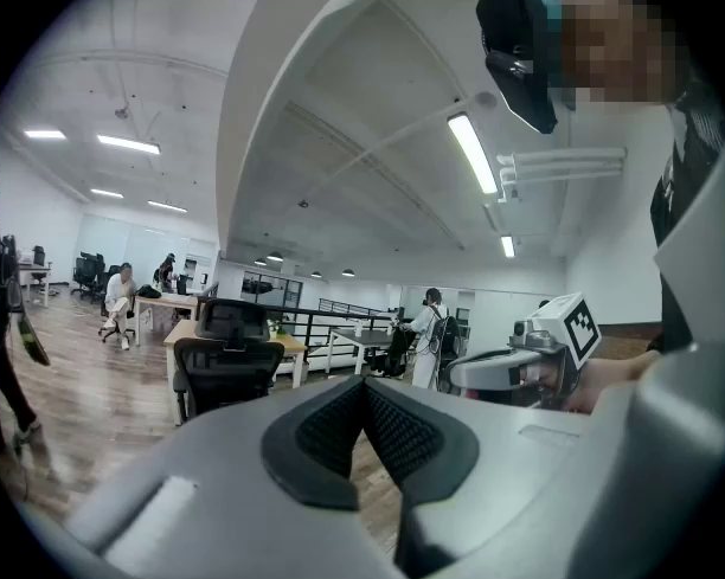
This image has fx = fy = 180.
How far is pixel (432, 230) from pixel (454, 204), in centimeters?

~144.9cm

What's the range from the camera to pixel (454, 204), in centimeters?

~322.3cm

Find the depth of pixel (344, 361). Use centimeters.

~309.7cm

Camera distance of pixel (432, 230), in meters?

~4.666m

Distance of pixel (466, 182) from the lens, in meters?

~2.532m

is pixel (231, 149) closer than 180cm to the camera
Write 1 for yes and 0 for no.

1

